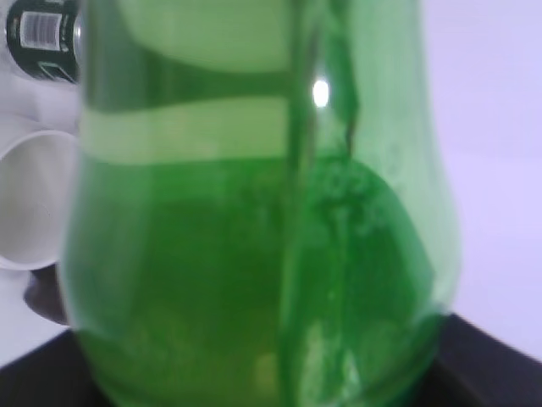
**Question:** I want the one farther from the camera, the point at (451, 326) or the point at (466, 57).
**Answer:** The point at (466, 57)

**Question:** the point at (520, 391) further than 3 cm from cam
**Answer:** Yes

**Question:** What's the z-distance of the point at (456, 323) from the camera?
**Answer:** 7.8 cm

**Question:** Is the point at (456, 64) set back farther from the camera than the point at (405, 392)?
**Answer:** Yes

**Question:** Please compute the straight-line distance between the point at (456, 323) and the point at (466, 57).
**Answer:** 30.5 cm

**Question:** Estimate how far from the lens the point at (55, 381) is.
**Answer:** 6.1 cm

